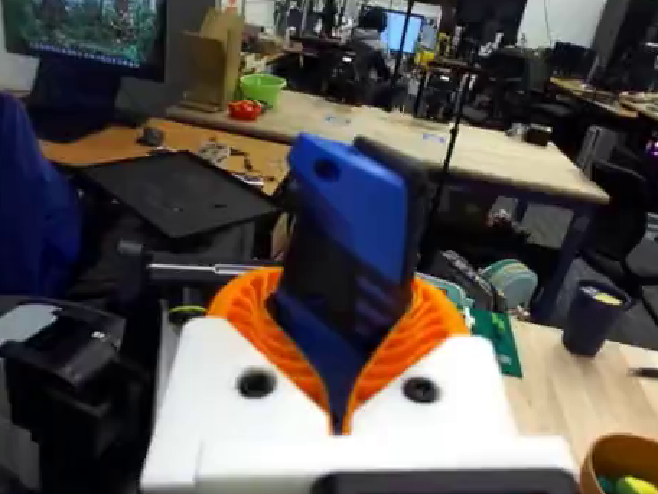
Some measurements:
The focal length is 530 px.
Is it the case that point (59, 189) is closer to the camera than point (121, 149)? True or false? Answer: True.
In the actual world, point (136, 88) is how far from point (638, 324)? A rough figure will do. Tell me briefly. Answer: Roughly 246 centimeters in a straight line.
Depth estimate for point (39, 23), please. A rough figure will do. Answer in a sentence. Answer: Point (39, 23) sits about 183 centimeters away.
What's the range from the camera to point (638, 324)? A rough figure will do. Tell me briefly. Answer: Somewhere near 250 centimeters.
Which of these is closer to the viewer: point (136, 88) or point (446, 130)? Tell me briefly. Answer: Point (136, 88), it seems.
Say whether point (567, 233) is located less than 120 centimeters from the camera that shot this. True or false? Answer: False.
